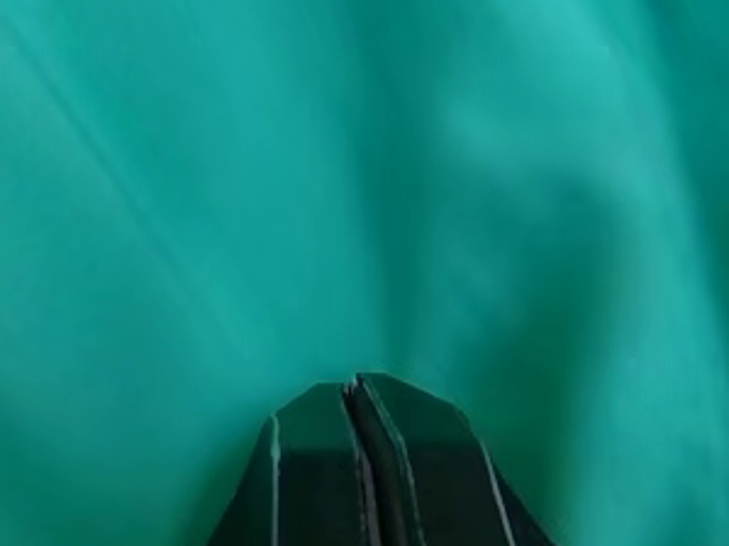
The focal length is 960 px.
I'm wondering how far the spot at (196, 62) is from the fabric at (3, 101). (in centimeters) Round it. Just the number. 2
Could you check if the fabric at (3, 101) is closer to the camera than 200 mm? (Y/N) Y
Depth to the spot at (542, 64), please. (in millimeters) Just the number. 99
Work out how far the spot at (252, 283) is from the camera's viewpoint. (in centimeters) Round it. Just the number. 10
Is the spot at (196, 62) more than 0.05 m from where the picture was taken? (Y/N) Y
